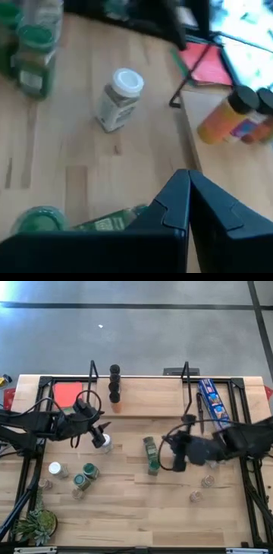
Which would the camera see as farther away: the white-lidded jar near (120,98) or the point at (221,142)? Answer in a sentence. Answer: In this photo, of the white-lidded jar near (120,98) and the point at (221,142), the more distant one is the point at (221,142).
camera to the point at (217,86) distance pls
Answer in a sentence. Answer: From the viewpoint of this photo, the point at (217,86) is 60.3 cm away.
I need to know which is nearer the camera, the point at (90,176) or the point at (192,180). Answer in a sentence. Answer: Checking the point at (90,176) against the point at (192,180), the one with less depth is the point at (192,180).
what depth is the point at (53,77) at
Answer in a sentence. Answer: The picture puts the point at (53,77) at a depth of 44.9 cm.
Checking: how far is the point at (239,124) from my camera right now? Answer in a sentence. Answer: The picture puts the point at (239,124) at a depth of 40.2 cm.
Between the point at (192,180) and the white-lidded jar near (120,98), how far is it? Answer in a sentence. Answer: A string stretched from the white-lidded jar near (120,98) to the point at (192,180) would measure 28.0 cm.
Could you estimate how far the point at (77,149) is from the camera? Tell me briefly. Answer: The depth of the point at (77,149) is 39.1 cm.
